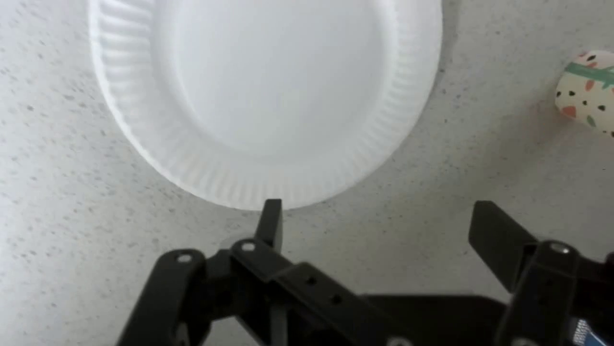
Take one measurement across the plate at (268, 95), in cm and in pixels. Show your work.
True span ~ 22.2 cm
Edge pixels: (107, 105), (424, 105)
Span in pixels = 424 - 107 = 317 px
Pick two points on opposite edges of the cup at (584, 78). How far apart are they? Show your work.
True span ~ 6.2 cm
Edge pixels: (584, 52), (584, 123)
Span in pixels = 123 - 52 = 71 px
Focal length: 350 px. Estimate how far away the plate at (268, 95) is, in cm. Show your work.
Distance from the camera = focal length * true span / span in pixels = 350 * 22.2 / 317 = 24.5 cm
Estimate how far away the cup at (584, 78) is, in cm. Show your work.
Distance from the camera = focal length * true span / span in pixels = 350 * 6.2 / 71 = 30.6 cm
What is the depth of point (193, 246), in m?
0.300
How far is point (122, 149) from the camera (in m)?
0.243
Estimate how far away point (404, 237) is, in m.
0.369
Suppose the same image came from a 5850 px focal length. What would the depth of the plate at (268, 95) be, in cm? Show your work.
Distance from the camera = focal length * true span / span in pixels = 5850 * 22.2 / 317 = 409.7 cm
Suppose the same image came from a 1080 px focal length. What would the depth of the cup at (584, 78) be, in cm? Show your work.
Distance from the camera = focal length * true span / span in pixels = 1080 * 6.2 / 71 = 94.3 cm
